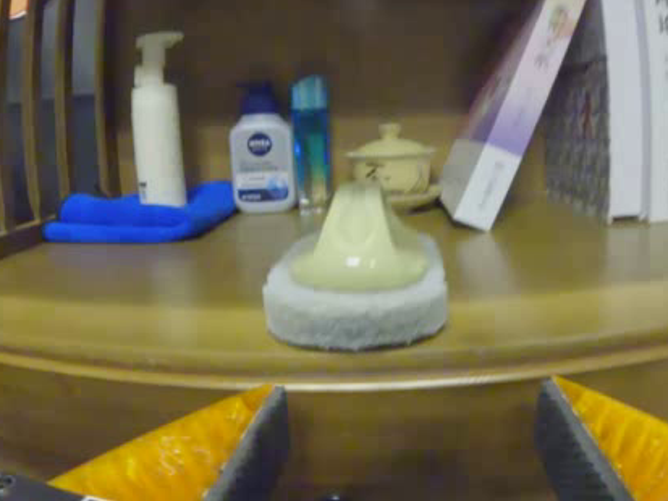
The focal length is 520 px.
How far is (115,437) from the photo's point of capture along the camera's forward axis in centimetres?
20.0

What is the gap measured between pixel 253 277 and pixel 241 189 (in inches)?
8.73

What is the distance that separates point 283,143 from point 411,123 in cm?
13.1

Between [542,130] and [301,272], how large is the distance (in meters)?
0.39

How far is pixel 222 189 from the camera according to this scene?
518mm

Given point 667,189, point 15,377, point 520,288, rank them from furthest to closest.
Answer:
1. point 667,189
2. point 520,288
3. point 15,377

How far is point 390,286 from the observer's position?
0.645 ft

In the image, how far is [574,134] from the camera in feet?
1.33

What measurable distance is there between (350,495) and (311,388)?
6.3 cm

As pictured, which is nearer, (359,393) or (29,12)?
(359,393)

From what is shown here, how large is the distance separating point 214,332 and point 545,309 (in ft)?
0.48

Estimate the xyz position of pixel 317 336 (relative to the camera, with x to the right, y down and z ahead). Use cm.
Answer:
(-0.7, 3.8, 19.6)

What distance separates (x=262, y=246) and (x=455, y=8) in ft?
1.10

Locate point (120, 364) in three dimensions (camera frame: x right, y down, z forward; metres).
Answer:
(-0.088, 0.055, 0.195)

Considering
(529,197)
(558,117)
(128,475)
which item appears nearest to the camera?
(128,475)

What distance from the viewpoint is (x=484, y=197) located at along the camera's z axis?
1.185 feet

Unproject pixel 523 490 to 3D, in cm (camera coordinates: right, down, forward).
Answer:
(7.4, 11.9, 18.7)

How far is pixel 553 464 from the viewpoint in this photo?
0.402 feet

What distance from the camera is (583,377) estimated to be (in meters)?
0.17

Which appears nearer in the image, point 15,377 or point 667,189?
point 15,377

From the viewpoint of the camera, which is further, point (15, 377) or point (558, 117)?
point (558, 117)

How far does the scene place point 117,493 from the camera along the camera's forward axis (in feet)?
0.31

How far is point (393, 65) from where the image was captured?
19.24 inches
